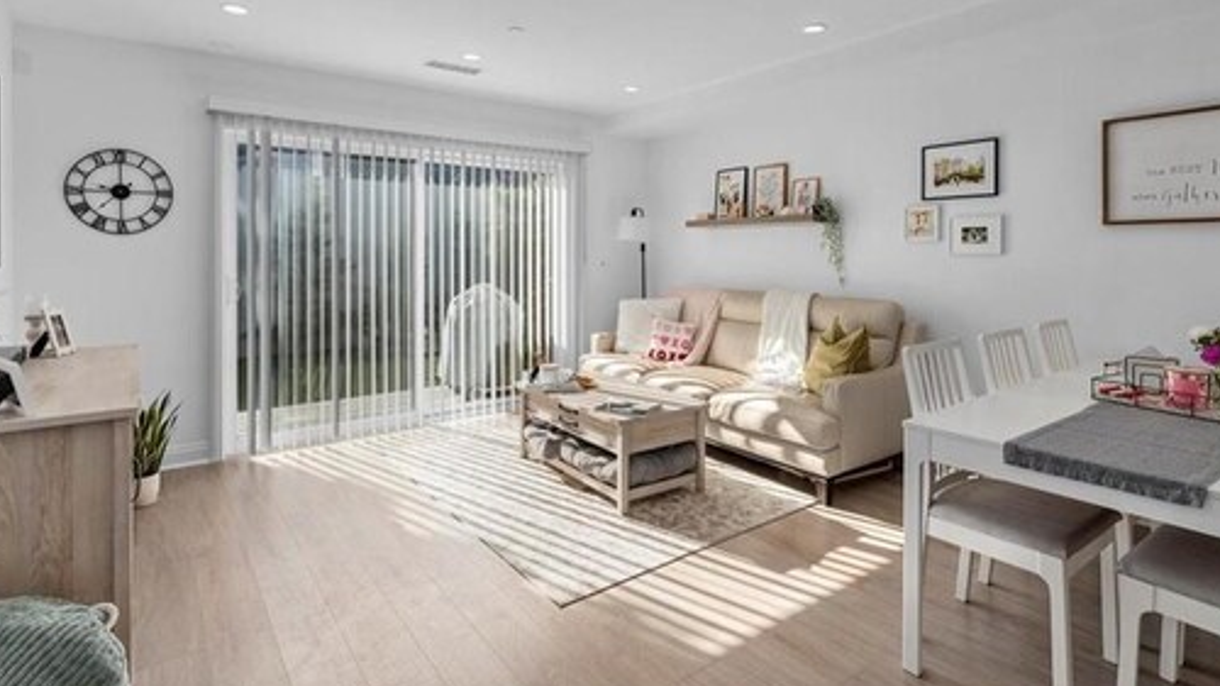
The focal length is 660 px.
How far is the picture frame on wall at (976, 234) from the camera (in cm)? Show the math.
Opposite edges: (949, 234), (1004, 234)
Physical size ≈ 32.3 cm
Apparent size = 1004 - 949 = 55 px
Depth = focal length · physical size / apparent size = 660 · 32.3 / 55 = 387.6 cm
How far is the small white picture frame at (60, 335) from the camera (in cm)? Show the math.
Opposite edges: (52, 307), (65, 355)
Physical size ≈ 22.4 cm
Apparent size = √((65 - 52)² + (355 - 307)²) = 50 px
Depth = focal length · physical size / apparent size = 660 · 22.4 / 50 = 295.7 cm
